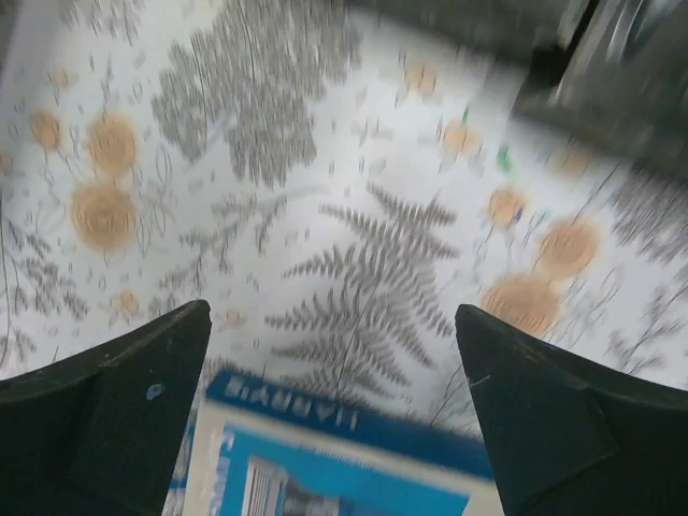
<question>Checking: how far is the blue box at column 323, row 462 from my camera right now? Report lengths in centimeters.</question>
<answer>22.1 cm</answer>
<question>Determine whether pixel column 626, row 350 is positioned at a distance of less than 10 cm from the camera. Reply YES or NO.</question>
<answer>NO</answer>
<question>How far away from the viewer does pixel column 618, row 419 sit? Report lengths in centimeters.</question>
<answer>6.5 cm</answer>
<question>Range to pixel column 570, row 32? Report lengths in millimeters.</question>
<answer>147 mm</answer>
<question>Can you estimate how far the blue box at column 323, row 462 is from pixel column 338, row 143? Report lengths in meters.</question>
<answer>0.167 m</answer>
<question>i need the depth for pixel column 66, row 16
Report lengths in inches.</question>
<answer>8.5 in</answer>
